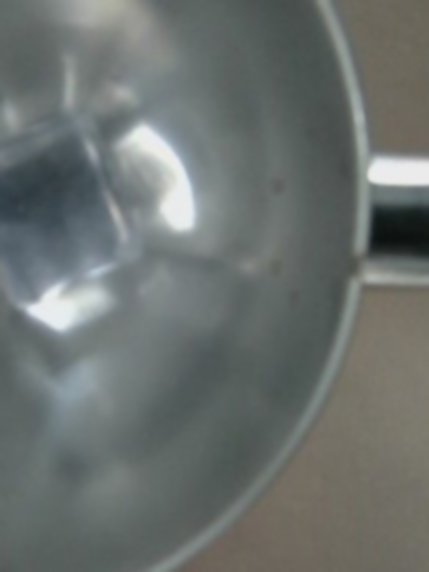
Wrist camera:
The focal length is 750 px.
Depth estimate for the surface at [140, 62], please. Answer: roughly 0.104 m
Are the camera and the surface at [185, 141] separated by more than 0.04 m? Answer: yes
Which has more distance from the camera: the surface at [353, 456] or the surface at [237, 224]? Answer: the surface at [353, 456]
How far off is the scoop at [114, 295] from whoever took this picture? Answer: roughly 0.108 m
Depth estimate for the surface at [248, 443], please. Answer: roughly 0.095 m
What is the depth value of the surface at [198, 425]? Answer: roughly 0.100 m
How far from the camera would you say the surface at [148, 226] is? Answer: roughly 0.107 m
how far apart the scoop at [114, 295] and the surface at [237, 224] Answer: roughly 0.021 m
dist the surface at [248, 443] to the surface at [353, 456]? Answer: roughly 0.223 m
